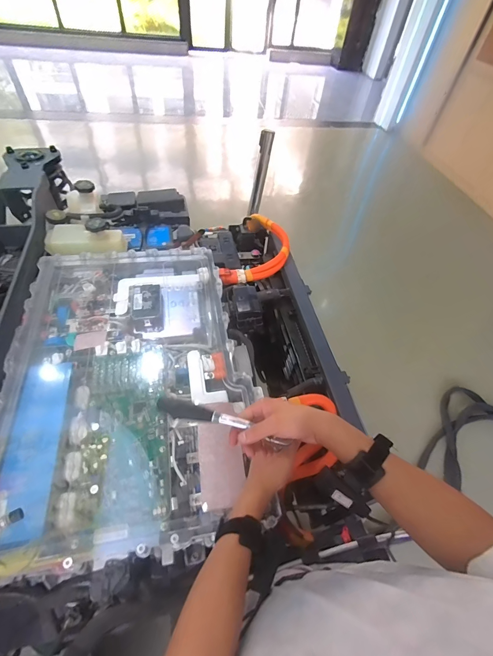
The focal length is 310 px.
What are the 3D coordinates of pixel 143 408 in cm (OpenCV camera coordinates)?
(-19.5, 15.2, 59.4)

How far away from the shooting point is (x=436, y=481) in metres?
0.362

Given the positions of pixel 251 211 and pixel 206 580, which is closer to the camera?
pixel 206 580

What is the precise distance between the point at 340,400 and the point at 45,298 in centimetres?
71.5

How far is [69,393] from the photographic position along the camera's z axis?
0.616 metres

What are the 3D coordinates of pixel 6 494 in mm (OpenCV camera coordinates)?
(-376, 261, 493)

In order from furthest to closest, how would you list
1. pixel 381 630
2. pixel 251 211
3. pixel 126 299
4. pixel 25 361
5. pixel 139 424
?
1. pixel 251 211
2. pixel 126 299
3. pixel 25 361
4. pixel 139 424
5. pixel 381 630

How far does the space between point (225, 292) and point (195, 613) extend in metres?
0.611

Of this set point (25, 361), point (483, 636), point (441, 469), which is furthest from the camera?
point (441, 469)

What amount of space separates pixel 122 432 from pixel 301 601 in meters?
0.374

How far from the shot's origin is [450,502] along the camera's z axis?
0.349 metres

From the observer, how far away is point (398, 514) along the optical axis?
0.366 metres

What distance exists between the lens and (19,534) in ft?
1.506

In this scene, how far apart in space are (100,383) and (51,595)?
0.335 metres

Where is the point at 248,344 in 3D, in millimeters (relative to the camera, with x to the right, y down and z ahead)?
(6, 41, 758)

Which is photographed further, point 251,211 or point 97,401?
point 251,211

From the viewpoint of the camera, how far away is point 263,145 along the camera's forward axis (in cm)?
156.1

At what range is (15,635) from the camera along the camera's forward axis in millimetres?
538

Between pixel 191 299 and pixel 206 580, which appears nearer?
pixel 206 580

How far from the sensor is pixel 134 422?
22.51 inches

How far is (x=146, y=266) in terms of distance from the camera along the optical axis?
82.2 cm

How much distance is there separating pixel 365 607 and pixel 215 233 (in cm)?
103.7

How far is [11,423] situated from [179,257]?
52.8cm
